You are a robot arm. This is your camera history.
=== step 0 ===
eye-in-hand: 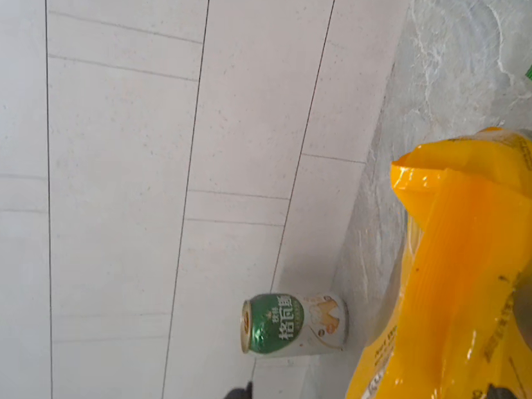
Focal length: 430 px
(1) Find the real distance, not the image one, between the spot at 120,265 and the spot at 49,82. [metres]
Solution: roughly 0.208 meters
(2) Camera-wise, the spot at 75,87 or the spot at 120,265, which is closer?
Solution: the spot at 75,87
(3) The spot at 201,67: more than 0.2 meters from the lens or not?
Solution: yes
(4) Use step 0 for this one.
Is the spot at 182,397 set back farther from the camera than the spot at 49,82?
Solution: yes
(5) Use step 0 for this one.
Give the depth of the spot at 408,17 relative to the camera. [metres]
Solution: roughly 0.408 meters
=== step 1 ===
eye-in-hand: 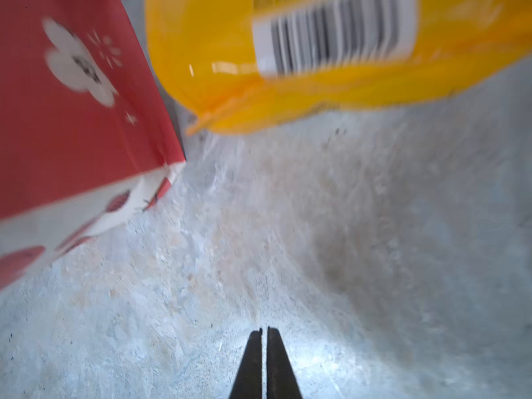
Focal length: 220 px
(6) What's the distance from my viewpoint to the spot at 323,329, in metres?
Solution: roughly 0.118 meters
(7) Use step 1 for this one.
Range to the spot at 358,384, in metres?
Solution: roughly 0.108 meters
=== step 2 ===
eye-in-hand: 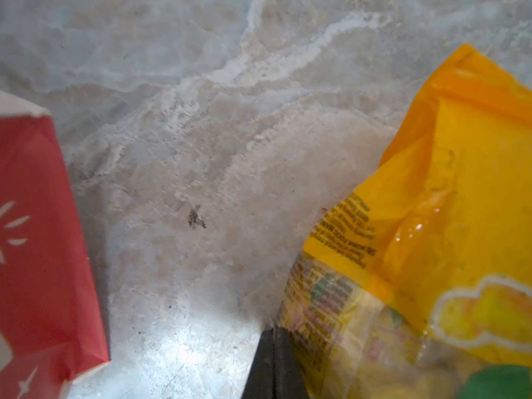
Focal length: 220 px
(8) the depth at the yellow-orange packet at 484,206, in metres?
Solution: roughly 0.062 meters
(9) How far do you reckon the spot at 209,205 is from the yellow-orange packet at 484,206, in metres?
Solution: roughly 0.103 meters
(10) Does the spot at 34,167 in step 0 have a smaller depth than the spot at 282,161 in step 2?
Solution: no
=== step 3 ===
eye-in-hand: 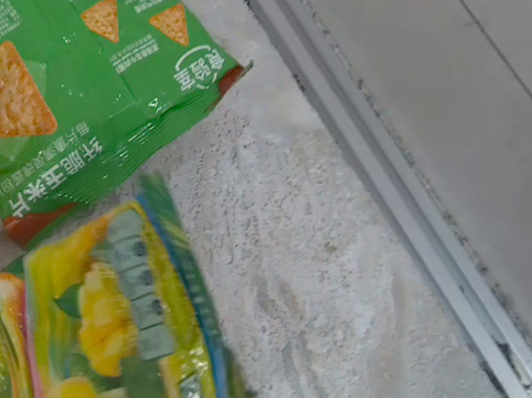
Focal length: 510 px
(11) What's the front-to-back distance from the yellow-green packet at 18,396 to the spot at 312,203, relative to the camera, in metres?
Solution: roughly 0.121 meters
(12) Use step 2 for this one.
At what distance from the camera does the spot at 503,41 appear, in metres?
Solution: roughly 0.113 meters
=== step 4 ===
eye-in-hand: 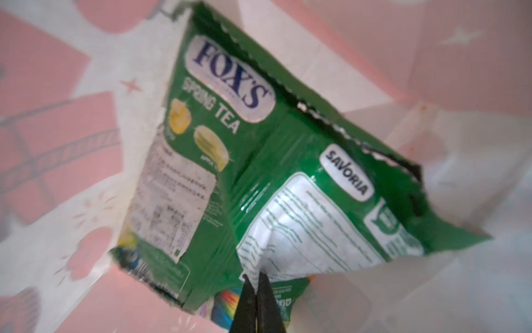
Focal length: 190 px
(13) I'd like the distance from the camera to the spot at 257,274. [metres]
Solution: roughly 0.091 meters
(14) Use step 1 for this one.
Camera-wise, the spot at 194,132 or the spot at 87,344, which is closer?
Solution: the spot at 194,132
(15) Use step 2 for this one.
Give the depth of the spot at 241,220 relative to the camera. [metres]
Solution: roughly 0.112 meters
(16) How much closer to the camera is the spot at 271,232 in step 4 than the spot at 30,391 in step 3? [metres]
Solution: 0.063 meters
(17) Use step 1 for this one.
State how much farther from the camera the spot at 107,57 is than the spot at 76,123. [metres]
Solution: roughly 0.033 meters
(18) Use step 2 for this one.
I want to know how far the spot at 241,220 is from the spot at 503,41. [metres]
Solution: roughly 0.156 meters
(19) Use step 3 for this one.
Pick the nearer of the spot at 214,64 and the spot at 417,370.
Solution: the spot at 214,64
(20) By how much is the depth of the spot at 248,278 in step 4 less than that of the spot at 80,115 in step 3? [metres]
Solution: 0.115 meters
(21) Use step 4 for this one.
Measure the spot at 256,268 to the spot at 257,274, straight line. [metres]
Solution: roughly 0.003 meters
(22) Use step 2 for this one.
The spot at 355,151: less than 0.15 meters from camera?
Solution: yes
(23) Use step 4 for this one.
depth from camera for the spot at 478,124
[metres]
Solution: roughly 0.084 meters
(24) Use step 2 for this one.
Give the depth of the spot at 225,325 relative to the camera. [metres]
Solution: roughly 0.112 meters
